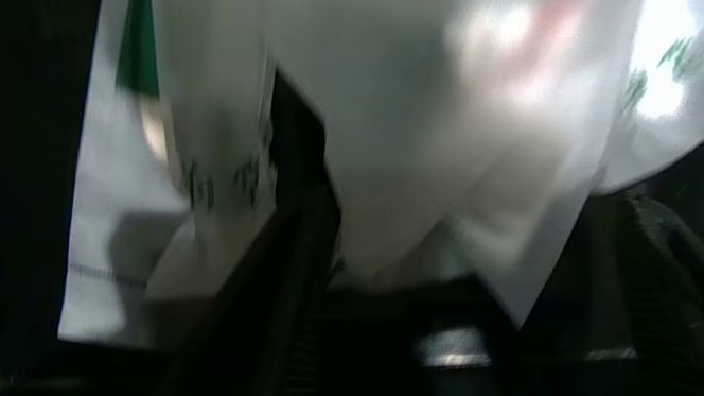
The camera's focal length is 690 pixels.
nearest pick (the spot at column 183, row 238, the spot at column 479, row 36): the spot at column 479, row 36
measured depth of the spot at column 586, row 211: 17 centimetres
the spot at column 495, row 205 range from camera: 15 centimetres
the spot at column 118, row 138 or the spot at column 629, row 178 farther away: the spot at column 118, row 138
